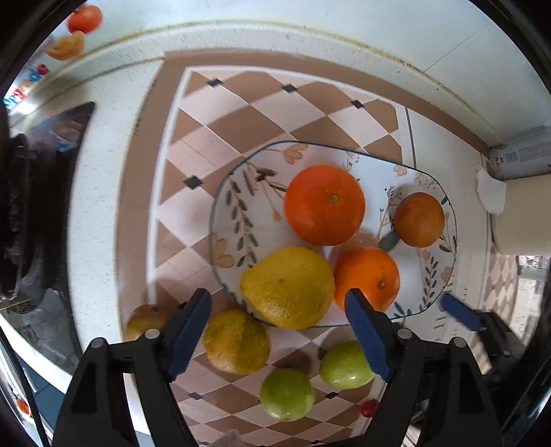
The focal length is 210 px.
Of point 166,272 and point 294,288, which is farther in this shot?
point 166,272

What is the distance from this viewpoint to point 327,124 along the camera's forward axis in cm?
19.9

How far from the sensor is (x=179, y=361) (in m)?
0.068

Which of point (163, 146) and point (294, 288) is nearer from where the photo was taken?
point (294, 288)

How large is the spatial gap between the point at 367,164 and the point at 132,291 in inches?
10.40

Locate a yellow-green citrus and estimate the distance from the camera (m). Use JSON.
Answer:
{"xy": [237, 340], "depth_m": 0.138}

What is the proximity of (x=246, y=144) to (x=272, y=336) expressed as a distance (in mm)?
189

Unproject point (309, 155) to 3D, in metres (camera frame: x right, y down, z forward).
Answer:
(0.028, -0.068, 0.173)

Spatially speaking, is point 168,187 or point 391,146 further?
point 391,146

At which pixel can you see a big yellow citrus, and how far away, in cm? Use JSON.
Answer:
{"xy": [287, 287], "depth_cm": 12.6}

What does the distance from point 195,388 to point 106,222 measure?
0.679ft

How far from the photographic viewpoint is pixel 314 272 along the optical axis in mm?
132

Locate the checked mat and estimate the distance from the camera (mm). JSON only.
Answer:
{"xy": [241, 106], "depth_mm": 187}

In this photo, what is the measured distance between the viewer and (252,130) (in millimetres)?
189

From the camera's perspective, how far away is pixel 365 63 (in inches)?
7.29

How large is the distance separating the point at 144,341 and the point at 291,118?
21.8cm

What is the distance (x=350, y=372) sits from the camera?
154mm

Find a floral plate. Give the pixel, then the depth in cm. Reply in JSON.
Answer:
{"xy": [237, 213], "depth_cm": 17.2}

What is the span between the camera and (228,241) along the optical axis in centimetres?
16.7

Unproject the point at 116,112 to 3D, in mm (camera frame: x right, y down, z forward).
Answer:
(-191, -145, 166)

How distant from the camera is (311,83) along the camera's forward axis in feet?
0.646
